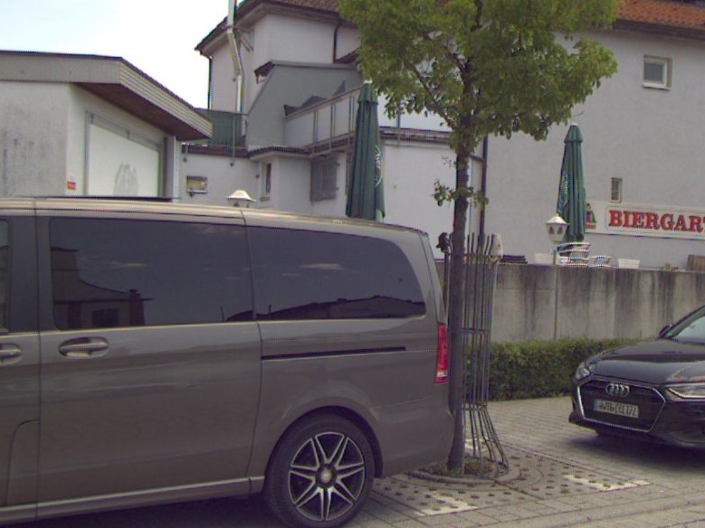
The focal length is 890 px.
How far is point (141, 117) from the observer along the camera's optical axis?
38.3ft

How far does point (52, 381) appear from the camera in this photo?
14.9 feet

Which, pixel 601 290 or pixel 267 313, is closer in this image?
pixel 267 313

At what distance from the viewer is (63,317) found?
186 inches

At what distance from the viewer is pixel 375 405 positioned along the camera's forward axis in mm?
5578

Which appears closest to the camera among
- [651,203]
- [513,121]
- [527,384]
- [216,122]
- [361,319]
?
[361,319]

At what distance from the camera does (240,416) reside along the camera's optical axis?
512 centimetres

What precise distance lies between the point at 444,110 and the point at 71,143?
4328mm

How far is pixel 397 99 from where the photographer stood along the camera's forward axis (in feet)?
23.1

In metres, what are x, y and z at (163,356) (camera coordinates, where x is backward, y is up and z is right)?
(-4.82, -0.48, -1.02)

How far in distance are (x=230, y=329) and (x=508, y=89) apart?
278 centimetres

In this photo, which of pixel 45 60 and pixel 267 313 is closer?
pixel 267 313

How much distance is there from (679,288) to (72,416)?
12011 mm

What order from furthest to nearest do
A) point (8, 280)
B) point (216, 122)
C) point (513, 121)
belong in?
1. point (216, 122)
2. point (513, 121)
3. point (8, 280)

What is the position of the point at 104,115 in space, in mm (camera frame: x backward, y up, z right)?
(-10425, 1651, -2863)

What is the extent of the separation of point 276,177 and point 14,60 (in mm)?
14721

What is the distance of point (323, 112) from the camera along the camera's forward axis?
21.9 metres

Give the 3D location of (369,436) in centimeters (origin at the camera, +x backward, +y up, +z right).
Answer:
(-549, -103, 10)

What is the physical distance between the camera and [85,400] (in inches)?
183

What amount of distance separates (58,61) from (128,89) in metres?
1.09

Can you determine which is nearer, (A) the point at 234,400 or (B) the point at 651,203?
(A) the point at 234,400

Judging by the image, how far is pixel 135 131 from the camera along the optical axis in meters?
11.5

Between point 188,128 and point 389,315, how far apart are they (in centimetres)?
801
